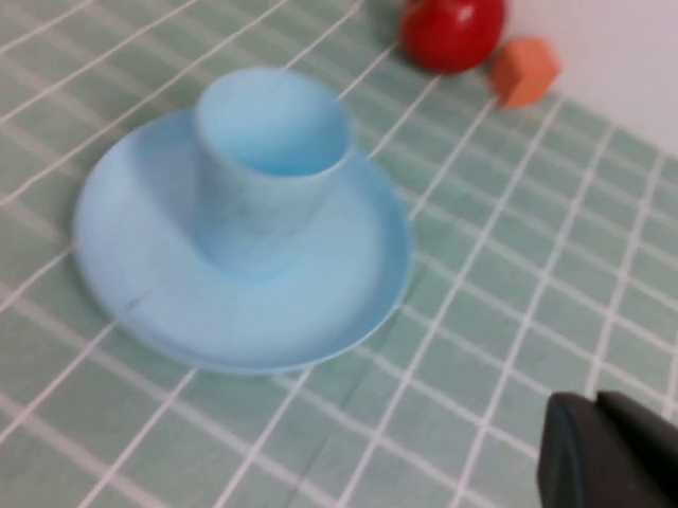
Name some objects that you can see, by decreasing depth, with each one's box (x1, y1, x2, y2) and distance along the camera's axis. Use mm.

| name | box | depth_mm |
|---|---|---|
| orange block | [489, 38, 560, 108] | 519 |
| red ball | [400, 0, 505, 73] | 503 |
| light blue plate | [74, 111, 413, 374] | 359 |
| light blue cup | [194, 68, 353, 276] | 353 |

